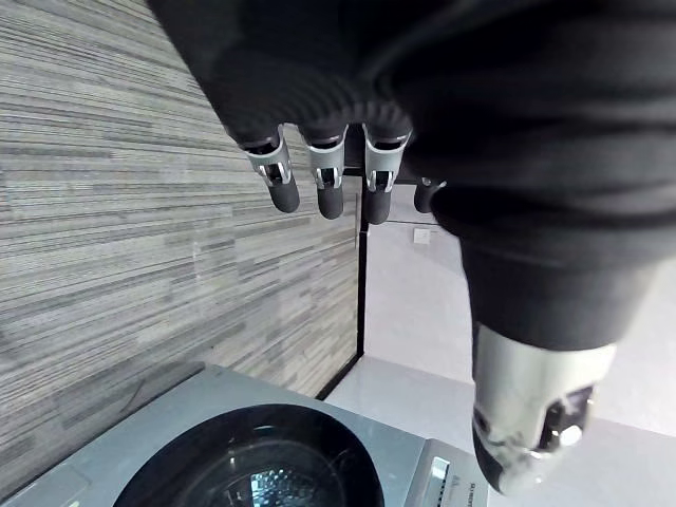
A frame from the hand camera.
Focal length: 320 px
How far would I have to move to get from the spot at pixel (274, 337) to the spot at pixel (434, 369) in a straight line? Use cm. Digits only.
98.4
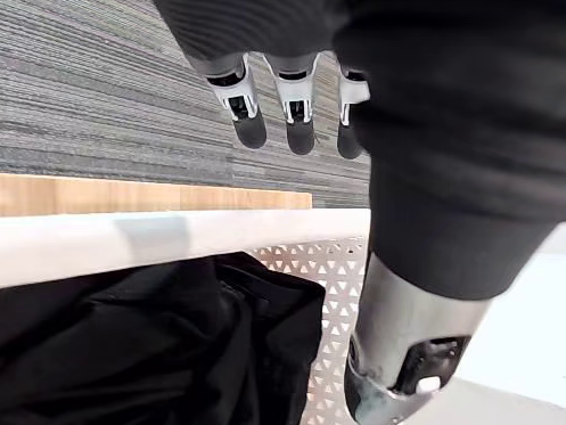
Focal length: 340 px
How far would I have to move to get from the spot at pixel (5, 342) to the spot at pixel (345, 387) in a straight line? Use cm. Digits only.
9.2
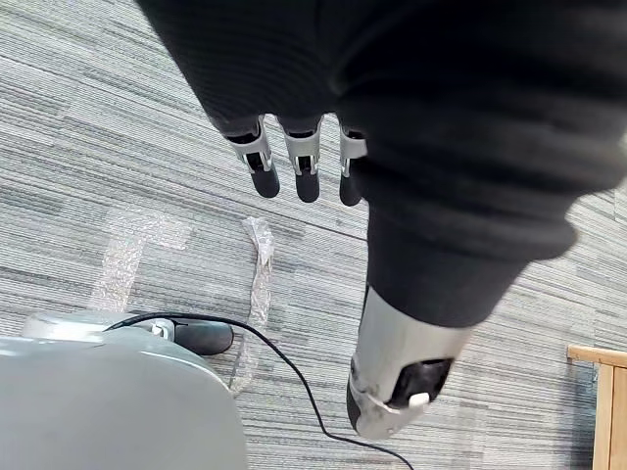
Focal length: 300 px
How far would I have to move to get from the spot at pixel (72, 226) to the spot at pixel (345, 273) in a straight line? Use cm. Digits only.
53.1
